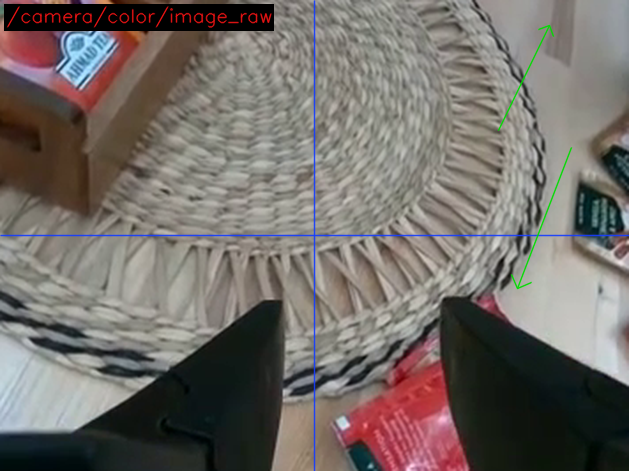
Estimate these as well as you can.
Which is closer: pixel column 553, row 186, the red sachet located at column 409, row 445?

red sachet located at column 409, row 445

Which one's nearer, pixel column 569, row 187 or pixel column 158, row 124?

pixel column 158, row 124

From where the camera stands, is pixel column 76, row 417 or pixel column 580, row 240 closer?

pixel column 76, row 417

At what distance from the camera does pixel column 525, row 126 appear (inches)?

14.3

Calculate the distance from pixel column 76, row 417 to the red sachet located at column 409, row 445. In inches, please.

5.2

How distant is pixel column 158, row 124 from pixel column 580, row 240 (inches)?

9.7

